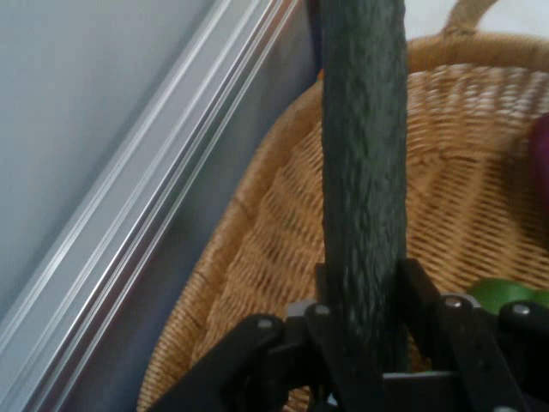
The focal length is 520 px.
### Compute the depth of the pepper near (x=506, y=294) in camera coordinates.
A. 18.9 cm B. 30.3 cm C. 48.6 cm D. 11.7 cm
B

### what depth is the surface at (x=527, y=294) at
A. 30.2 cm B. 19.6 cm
A

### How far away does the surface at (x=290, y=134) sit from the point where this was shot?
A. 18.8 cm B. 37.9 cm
B

